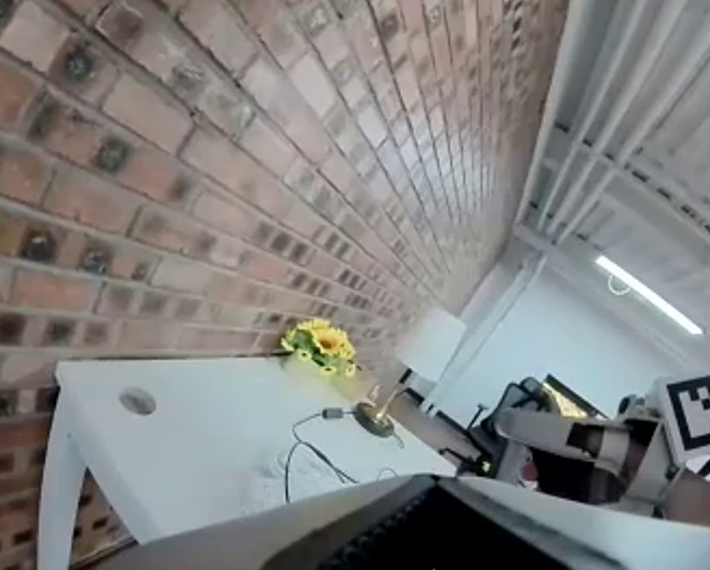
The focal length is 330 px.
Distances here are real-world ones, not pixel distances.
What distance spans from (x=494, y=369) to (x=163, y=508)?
3733 mm

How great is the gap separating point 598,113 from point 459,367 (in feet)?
9.622

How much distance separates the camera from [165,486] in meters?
0.338

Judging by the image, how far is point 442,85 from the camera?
73.3 cm

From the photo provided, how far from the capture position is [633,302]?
2.669 meters

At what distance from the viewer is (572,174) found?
6.476 ft

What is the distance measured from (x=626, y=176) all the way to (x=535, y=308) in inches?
83.61

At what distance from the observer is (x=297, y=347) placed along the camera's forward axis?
780mm

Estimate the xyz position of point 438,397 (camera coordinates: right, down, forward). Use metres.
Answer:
(0.956, 1.332, 3.610)

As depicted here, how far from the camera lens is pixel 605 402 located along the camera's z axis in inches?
117.64

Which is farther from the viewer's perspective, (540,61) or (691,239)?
(691,239)

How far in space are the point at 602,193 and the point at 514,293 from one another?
5.851 feet

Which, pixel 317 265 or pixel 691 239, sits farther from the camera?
pixel 691 239

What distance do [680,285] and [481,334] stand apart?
225.3 cm

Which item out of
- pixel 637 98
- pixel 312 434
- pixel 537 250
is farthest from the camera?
pixel 537 250

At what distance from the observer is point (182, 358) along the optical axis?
621 mm

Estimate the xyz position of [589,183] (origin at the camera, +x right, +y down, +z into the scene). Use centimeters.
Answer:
(165.0, -79.2, 194.5)

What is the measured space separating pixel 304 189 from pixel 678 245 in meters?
2.567

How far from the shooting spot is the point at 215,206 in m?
0.501

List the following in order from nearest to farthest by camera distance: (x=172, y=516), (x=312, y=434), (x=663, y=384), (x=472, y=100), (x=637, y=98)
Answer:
(x=663, y=384) → (x=172, y=516) → (x=312, y=434) → (x=472, y=100) → (x=637, y=98)

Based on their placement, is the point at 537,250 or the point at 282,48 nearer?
the point at 282,48

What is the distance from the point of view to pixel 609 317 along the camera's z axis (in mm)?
3155

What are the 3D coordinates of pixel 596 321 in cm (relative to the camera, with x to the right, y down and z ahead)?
(285.8, 39.3, 320.3)
